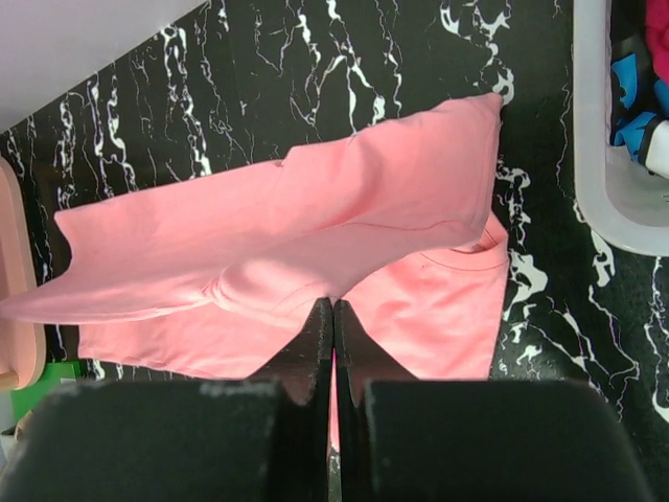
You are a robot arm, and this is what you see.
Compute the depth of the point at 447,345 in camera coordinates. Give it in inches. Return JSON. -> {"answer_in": 14.0}
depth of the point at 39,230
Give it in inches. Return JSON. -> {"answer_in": 25.7}
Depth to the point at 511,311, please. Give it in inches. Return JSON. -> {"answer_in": 13.1}
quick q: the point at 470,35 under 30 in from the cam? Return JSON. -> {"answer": true}
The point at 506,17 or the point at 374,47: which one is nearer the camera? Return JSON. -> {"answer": "point at 506,17"}
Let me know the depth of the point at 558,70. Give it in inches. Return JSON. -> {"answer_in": 11.9}
